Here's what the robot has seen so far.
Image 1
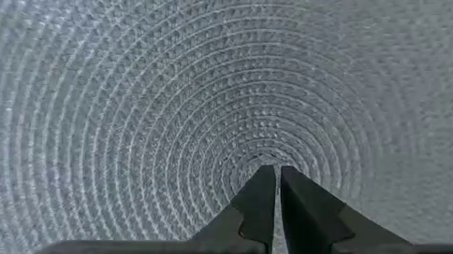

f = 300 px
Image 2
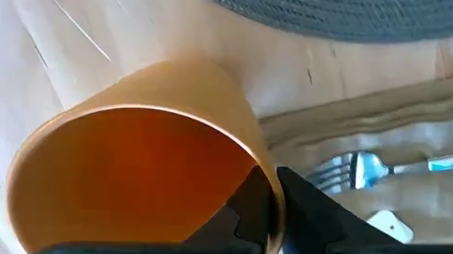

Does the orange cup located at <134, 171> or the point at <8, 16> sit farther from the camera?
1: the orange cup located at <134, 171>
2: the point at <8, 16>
2
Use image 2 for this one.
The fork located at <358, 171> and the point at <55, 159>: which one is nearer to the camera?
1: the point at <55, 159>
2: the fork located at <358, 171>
1
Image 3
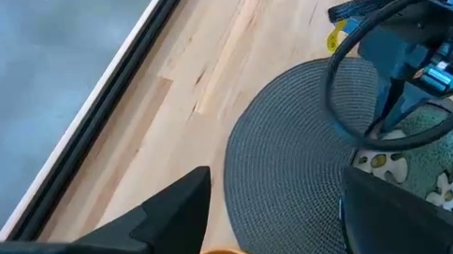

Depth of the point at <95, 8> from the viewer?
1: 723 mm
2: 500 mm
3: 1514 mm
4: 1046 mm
3
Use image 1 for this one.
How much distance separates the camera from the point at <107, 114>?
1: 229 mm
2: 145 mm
2
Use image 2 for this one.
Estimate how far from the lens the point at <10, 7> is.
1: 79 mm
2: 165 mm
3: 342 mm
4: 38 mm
2
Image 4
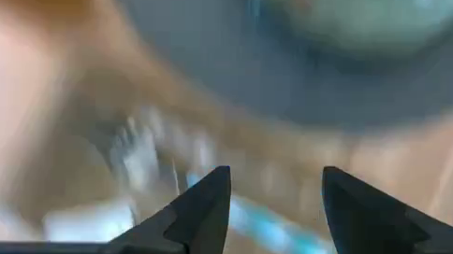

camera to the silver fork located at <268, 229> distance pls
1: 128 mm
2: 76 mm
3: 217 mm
3
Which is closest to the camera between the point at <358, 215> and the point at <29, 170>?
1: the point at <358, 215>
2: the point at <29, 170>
1
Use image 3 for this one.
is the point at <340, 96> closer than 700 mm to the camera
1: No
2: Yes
2
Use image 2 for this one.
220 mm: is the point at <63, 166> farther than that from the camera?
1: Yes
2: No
2
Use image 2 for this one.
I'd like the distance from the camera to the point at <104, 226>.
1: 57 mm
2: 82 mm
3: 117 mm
3
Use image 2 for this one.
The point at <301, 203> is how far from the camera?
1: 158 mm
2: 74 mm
2
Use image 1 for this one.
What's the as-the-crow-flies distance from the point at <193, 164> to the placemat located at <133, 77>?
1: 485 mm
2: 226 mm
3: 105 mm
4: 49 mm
4
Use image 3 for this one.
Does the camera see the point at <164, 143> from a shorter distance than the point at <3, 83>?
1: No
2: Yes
2
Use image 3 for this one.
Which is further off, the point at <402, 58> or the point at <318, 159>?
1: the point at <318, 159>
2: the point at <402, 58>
1
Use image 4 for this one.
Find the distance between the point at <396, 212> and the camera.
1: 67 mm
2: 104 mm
1
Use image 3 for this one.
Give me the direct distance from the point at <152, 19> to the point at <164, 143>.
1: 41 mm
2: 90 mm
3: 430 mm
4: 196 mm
4
